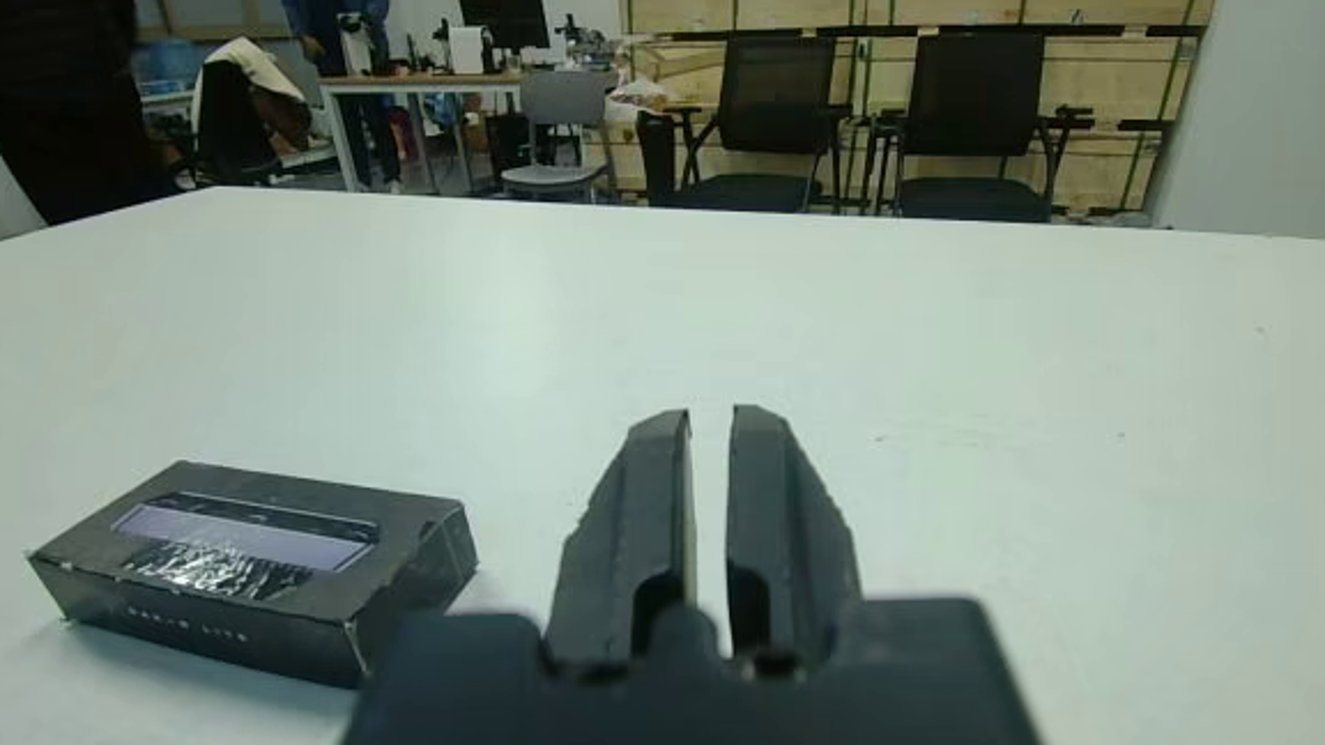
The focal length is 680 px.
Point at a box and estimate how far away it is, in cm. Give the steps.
Position in the image: (272, 573)
Edges: (48, 544), (452, 600)
Size in the image = √((452 - 48)² + (600 - 544)²) = 408 px
True size ≈ 12.0 cm
Distance from the camera = focal length × true size / size in the image = 680 × 12.0 / 408 = 20.0 cm
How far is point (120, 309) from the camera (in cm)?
45.8
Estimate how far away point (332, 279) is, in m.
0.501
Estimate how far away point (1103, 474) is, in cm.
26.4
